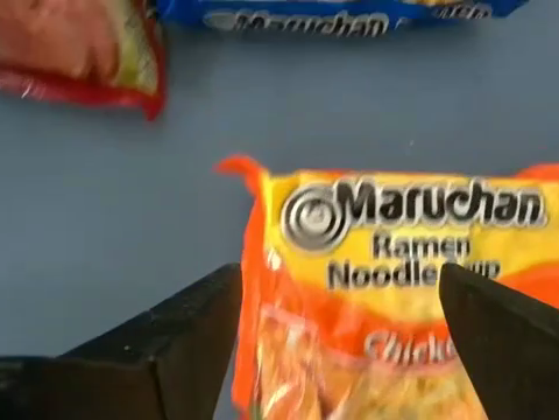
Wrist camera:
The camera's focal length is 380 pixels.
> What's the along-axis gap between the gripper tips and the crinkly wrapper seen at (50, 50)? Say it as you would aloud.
three centimetres
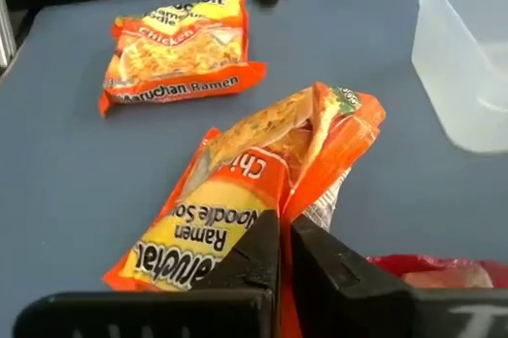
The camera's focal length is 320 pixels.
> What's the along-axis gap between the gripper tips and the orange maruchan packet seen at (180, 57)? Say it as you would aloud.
sixteen centimetres
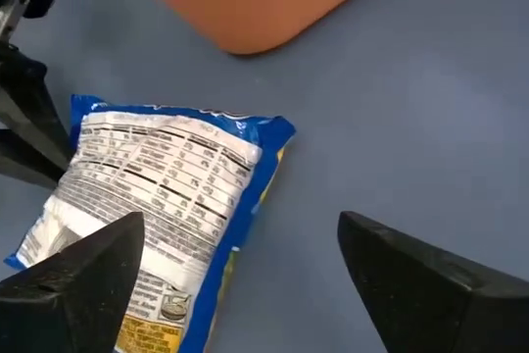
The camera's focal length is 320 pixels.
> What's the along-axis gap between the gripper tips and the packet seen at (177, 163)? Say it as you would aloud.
three centimetres
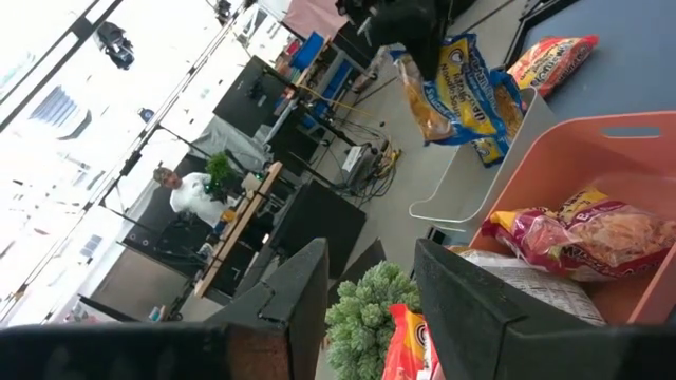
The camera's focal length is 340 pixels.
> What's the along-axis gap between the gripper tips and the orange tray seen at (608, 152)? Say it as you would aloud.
twenty-three centimetres
